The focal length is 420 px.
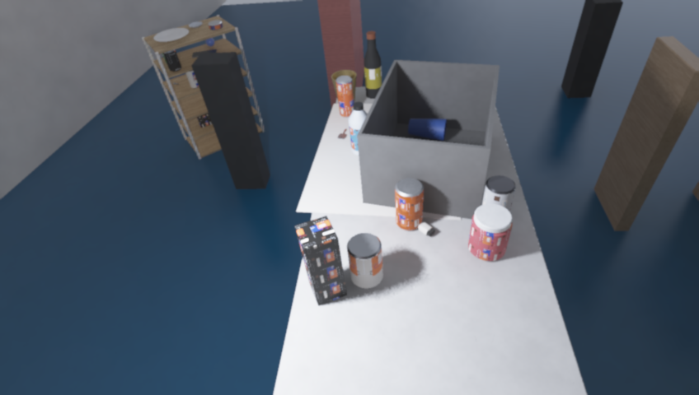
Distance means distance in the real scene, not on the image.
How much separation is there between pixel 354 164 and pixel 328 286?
1.575 ft

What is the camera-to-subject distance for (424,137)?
1.30 m

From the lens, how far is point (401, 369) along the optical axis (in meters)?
0.79

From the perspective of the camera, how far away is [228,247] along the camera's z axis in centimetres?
230.6

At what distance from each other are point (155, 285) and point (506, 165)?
1.82 meters

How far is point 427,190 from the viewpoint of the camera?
103.2cm

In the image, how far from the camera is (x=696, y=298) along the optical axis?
184.6 centimetres

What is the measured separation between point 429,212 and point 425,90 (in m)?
0.42

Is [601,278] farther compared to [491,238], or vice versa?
[601,278]

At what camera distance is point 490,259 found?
946 millimetres

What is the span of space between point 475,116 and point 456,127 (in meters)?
0.07

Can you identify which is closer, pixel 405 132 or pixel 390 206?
pixel 390 206

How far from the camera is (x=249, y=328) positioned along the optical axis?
1.92 metres

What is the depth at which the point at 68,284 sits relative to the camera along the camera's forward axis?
7.251ft

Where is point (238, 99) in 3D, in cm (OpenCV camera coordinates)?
(-58.4, -51.9, 220.9)

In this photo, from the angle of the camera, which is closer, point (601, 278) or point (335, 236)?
point (335, 236)

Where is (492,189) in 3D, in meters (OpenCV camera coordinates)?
(0.325, -0.018, 0.954)
